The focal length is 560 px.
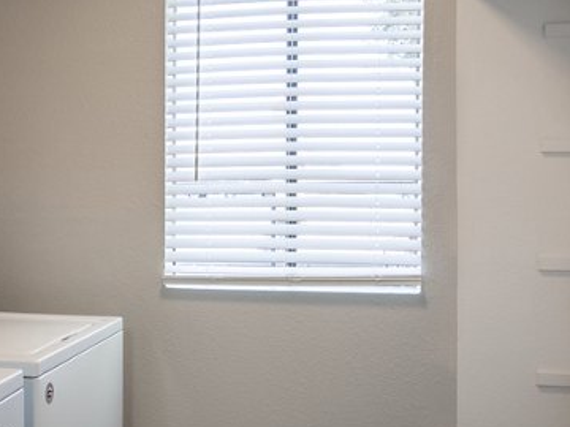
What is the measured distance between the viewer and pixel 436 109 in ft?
6.35

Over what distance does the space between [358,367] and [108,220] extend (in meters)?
1.01

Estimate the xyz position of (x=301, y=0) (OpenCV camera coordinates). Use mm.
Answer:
(53, -732, 1939)

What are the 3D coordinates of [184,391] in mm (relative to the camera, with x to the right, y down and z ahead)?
(-357, 630, 1952)

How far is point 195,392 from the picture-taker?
1952 mm

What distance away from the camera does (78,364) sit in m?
1.43

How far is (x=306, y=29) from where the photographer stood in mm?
1949

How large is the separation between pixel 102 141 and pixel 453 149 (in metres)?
1.21

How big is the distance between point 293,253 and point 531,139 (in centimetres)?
84

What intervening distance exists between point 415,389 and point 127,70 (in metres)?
1.48

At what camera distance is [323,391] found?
6.37 ft

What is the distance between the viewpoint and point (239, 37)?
6.34 feet

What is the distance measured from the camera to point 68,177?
1953 mm

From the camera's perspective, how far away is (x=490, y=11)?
1.89 meters

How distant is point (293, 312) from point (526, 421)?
80 cm

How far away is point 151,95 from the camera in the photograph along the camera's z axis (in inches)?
76.6

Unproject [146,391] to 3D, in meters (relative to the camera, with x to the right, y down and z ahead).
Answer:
(-0.49, 0.64, 1.95)

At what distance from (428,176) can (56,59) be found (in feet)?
4.51
